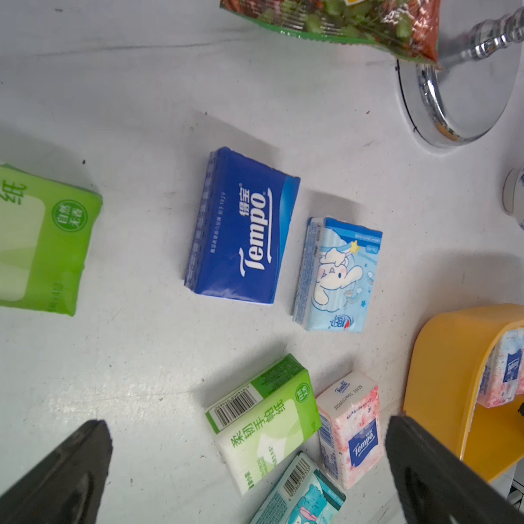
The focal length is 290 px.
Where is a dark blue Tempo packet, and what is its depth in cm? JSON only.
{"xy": [249, 193], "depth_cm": 15.7}
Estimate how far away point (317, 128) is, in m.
0.204
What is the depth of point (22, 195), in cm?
11.2
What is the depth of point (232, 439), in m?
0.180
